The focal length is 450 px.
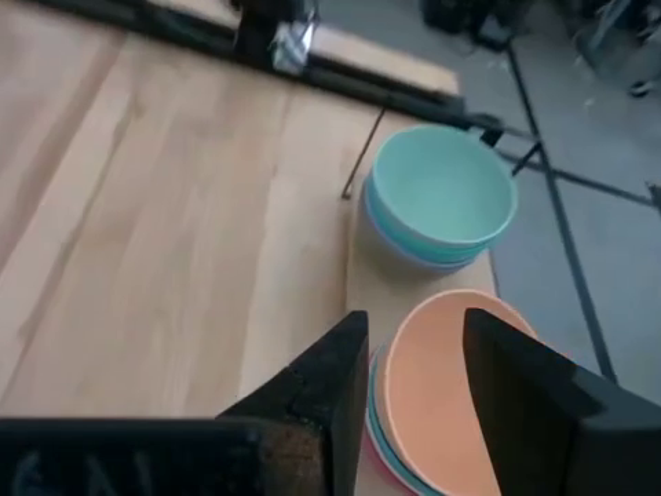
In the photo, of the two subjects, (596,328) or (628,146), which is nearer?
(596,328)

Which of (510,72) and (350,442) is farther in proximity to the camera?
(510,72)

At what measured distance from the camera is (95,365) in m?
0.43

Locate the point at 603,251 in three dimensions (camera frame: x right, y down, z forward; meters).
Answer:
(1.327, 0.016, 2.048)

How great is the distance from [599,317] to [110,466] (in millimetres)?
2134

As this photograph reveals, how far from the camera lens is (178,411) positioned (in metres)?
0.43

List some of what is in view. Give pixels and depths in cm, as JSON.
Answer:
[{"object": "orange bowl", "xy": [445, 400], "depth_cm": 32.5}]

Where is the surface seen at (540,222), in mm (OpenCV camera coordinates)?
(996, -121, 2034)

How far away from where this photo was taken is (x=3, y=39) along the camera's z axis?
61.4 cm

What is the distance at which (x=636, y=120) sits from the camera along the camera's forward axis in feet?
9.55

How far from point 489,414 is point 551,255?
2.08 m

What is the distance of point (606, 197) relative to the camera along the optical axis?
230.2 cm

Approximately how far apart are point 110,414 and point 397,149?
36.9 centimetres

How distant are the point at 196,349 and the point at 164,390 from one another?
0.05m

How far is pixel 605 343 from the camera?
1730mm

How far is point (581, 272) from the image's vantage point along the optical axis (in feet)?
6.31

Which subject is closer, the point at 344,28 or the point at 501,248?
the point at 501,248

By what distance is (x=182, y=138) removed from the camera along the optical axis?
1.985 ft
